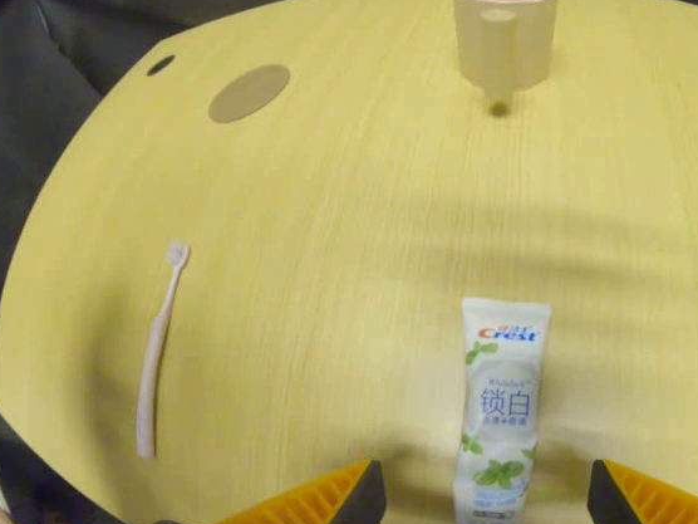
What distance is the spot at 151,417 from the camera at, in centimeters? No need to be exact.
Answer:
23 cm
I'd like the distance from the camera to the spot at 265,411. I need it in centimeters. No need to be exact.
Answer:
21 cm
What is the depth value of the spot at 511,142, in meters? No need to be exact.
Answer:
0.24 m
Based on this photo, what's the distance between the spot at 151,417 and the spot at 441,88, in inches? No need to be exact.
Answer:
13 in
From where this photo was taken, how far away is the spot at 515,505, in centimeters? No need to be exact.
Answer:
13 cm
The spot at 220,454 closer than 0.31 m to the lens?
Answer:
yes
